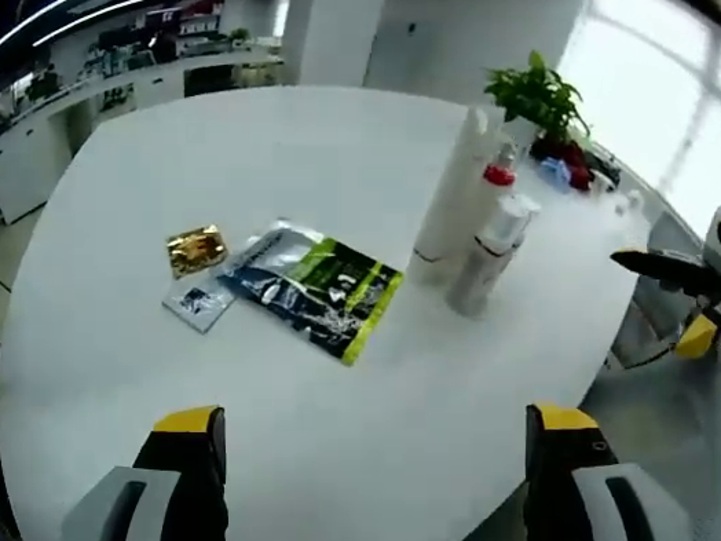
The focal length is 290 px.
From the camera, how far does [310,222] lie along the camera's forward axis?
1.110 ft

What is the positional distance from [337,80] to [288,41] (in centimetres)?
65.5

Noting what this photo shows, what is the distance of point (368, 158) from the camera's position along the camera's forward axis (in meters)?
0.497

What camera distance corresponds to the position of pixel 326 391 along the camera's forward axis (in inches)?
7.95

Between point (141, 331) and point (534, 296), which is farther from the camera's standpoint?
point (534, 296)

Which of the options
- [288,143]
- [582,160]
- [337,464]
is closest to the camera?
[337,464]

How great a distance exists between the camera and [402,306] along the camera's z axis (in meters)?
0.273

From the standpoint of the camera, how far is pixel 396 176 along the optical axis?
464 millimetres

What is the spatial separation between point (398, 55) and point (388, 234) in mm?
3169

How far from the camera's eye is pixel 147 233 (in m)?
0.278

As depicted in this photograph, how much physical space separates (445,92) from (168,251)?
2.903 metres

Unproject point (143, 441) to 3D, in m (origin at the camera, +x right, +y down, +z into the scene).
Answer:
(-0.159, 0.120, 0.139)

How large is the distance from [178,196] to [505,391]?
45.2 cm

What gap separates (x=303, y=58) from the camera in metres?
2.042

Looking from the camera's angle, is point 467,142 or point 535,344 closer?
point 467,142

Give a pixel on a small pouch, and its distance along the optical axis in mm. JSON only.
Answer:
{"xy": [197, 304], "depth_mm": 230}

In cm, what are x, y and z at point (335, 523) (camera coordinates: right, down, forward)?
(-1.8, 16.1, 13.4)

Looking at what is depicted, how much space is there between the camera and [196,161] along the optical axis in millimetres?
407
